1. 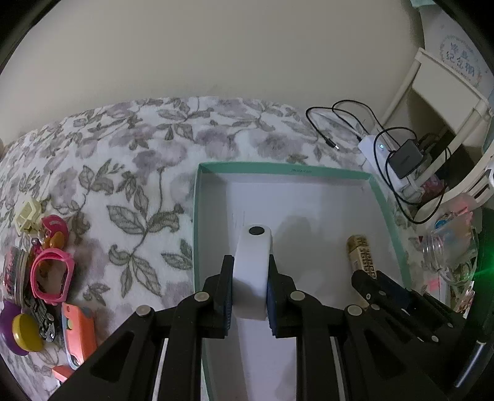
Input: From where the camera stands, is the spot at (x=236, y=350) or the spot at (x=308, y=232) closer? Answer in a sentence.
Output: The nearer to the camera, of the spot at (x=236, y=350) and the spot at (x=308, y=232), is the spot at (x=236, y=350).
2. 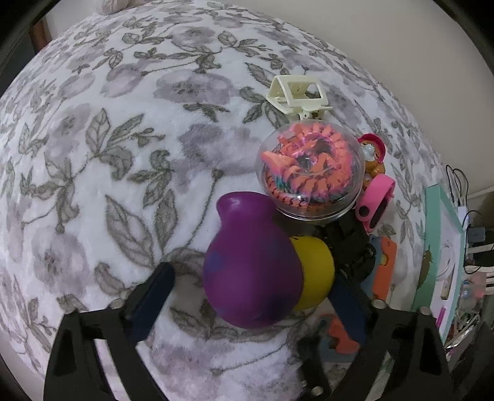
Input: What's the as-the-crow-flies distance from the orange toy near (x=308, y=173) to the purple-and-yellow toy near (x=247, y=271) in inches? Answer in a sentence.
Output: The real-world distance between the orange toy near (x=308, y=173) and the purple-and-yellow toy near (x=247, y=271) is approximately 2.6 inches.
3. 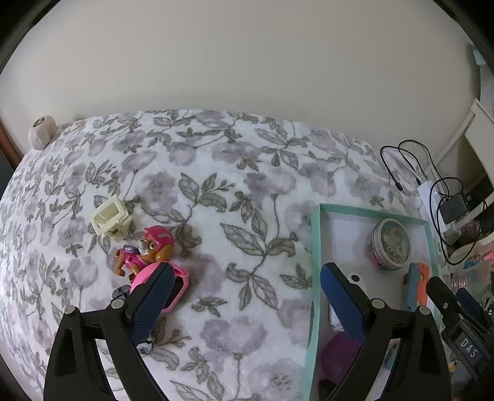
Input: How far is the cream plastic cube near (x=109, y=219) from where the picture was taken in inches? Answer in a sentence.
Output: Looking through the camera, the cream plastic cube near (x=109, y=219) is about 7.5 inches away.
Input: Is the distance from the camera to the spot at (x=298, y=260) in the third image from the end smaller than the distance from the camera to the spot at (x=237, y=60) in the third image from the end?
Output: yes
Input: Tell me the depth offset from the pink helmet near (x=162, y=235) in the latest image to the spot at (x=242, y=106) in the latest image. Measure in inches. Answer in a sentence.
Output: The difference in camera distance, the spot at (x=242, y=106) in the latest image minus the pink helmet near (x=162, y=235) in the latest image, is 6.8 inches.
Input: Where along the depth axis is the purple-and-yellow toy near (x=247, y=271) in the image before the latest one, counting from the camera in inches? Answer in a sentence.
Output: The purple-and-yellow toy near (x=247, y=271) in the image before the latest one sits 2.9 inches from the camera.
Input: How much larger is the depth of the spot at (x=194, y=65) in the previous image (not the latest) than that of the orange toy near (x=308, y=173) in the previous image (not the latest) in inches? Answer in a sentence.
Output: Compared with the orange toy near (x=308, y=173) in the previous image (not the latest), the spot at (x=194, y=65) in the previous image (not the latest) is farther from the lens by 1.8 inches.
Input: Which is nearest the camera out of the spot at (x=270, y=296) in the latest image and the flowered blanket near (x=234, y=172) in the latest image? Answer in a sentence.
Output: Between the spot at (x=270, y=296) in the latest image and the flowered blanket near (x=234, y=172) in the latest image, the lens is nearest to the spot at (x=270, y=296) in the latest image.
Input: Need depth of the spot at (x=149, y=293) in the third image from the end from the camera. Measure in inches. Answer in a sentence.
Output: The spot at (x=149, y=293) in the third image from the end sits 5.6 inches from the camera.
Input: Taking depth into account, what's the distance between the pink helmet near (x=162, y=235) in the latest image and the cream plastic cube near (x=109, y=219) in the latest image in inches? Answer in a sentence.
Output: The Euclidean distance from the pink helmet near (x=162, y=235) in the latest image to the cream plastic cube near (x=109, y=219) in the latest image measures 3.3 inches.
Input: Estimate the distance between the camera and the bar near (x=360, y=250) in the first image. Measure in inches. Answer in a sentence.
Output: Along the camera's viewing axis, the bar near (x=360, y=250) in the first image is 6.8 inches out.
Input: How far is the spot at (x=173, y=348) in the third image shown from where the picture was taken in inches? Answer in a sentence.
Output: Looking through the camera, the spot at (x=173, y=348) in the third image shown is about 6.0 inches away.
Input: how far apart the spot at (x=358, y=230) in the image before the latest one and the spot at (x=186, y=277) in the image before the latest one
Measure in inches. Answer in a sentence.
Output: The actual distance between the spot at (x=358, y=230) in the image before the latest one and the spot at (x=186, y=277) in the image before the latest one is close to 5.0 inches.
